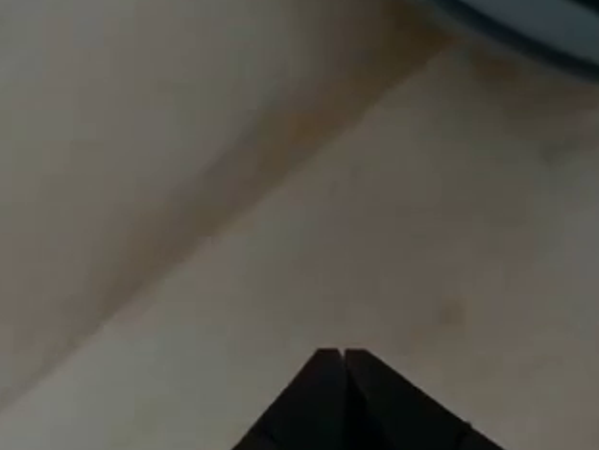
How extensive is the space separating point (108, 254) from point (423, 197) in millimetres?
74

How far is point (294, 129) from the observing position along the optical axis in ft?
0.461

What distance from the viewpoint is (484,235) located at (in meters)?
0.143

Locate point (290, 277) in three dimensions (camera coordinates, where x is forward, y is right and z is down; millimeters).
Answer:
(145, -2, 12)

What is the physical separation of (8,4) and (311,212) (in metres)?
0.080

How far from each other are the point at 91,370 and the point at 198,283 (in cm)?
3.5

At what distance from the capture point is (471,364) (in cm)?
14.6

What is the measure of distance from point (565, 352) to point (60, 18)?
0.138 metres

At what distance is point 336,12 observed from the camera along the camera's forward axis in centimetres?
13.8

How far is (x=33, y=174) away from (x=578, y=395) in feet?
0.455

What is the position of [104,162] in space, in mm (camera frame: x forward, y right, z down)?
(142, -44, -14)

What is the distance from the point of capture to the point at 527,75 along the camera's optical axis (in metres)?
0.138

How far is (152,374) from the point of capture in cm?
14.8

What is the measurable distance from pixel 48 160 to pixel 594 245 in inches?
4.96

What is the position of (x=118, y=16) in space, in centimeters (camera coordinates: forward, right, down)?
(13.8, -4.0, -4.5)

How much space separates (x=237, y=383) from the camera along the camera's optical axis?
0.148 meters

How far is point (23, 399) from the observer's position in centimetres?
14.9

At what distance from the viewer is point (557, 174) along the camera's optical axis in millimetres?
141
